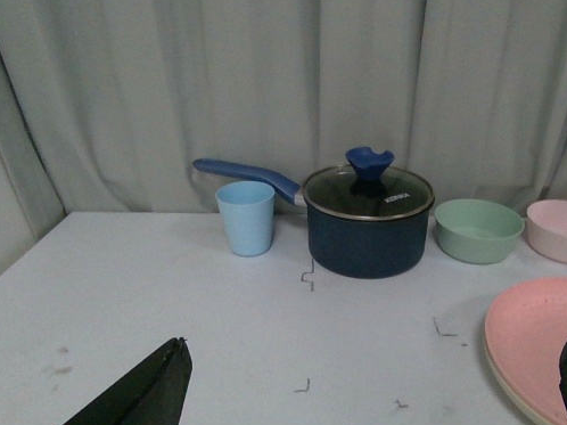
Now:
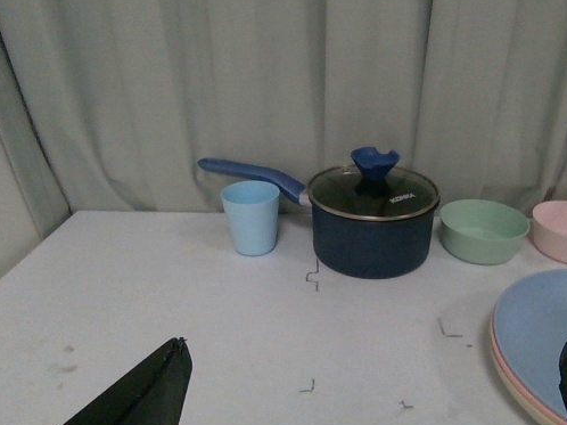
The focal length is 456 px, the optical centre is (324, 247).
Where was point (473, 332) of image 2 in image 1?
[468, 331]
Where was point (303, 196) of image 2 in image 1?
[298, 196]
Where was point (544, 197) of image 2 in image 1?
[539, 196]
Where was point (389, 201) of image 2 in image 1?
[384, 200]
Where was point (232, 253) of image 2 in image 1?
[228, 253]
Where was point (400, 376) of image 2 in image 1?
[395, 375]
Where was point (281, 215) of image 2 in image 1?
[277, 216]
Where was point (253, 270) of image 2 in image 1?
[248, 270]
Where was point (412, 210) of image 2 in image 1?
[407, 209]
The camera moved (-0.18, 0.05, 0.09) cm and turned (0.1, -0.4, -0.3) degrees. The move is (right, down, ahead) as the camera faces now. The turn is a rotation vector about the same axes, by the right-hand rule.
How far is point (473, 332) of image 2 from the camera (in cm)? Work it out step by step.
In image 1: (468, 331)
Lens distortion: small
With the camera's turn undone = (468, 331) rotated by (-0.1, 0.4, 0.3) degrees = (471, 333)
Parallax in x = 471 - 473 = -2 px, too small to triangulate
Depth by eye ≈ 48.9 cm
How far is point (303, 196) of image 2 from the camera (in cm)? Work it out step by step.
In image 1: (298, 196)
Lens distortion: small
With the camera's turn undone = (298, 196) rotated by (-0.1, 0.4, 0.3) degrees = (301, 197)
Parallax in x = 301 - 303 = -2 px, too small to triangulate
Depth by eye ≈ 61.3 cm
